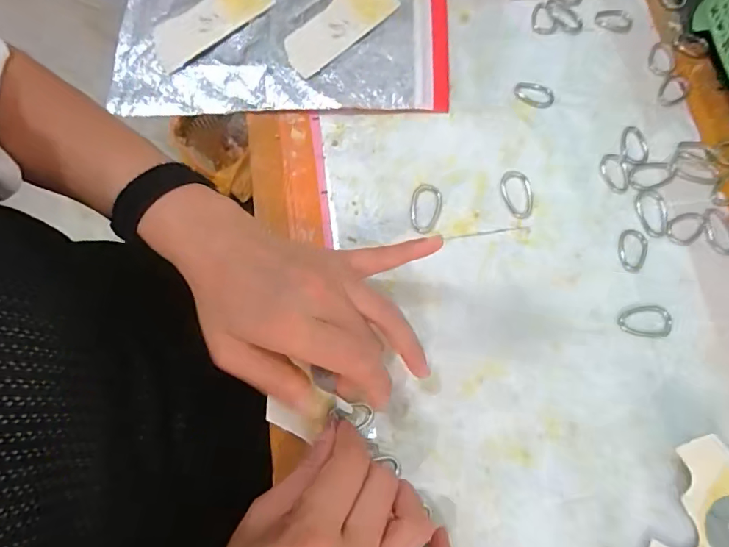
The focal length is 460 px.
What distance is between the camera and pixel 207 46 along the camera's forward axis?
0.347m

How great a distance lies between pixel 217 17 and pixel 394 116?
0.159 meters

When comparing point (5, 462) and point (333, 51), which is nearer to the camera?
point (5, 462)

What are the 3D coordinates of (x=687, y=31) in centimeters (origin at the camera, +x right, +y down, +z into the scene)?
(25.4, -19.0, 35.9)

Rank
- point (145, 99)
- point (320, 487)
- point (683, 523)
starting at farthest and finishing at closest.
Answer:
point (145, 99) → point (683, 523) → point (320, 487)

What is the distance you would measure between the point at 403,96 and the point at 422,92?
0.015 meters

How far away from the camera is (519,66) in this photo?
13.63 inches

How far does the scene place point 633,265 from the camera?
12.06 inches

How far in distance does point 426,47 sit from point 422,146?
0.081 m

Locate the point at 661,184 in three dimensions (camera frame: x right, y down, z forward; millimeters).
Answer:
(209, -62, 322)

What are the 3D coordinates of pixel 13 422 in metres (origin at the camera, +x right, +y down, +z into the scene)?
(-0.172, 0.073, 0.225)

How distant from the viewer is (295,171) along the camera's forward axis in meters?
0.322

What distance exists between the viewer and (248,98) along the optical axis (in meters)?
0.336

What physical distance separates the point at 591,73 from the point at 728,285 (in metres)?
0.179

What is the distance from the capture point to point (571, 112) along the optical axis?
1.102 feet

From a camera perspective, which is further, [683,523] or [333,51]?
[333,51]

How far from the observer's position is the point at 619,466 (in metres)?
0.269

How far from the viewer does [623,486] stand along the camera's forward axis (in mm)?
266

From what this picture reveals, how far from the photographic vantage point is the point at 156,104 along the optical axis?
34.4cm

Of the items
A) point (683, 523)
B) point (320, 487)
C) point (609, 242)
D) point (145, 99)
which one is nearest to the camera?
point (320, 487)

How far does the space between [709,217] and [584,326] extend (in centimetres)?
12.6

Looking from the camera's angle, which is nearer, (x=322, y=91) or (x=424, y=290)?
(x=424, y=290)

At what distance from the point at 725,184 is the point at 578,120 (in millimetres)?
112
